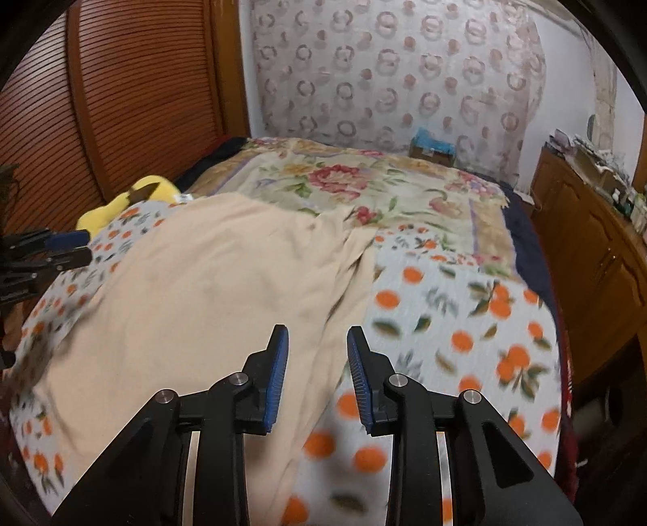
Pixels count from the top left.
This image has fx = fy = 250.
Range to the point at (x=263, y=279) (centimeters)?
Around 22.7 centimeters.

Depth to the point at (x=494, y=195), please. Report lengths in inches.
It's about 35.7 inches away.

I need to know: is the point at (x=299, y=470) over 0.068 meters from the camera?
yes

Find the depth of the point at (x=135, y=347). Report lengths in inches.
7.0 inches from the camera.

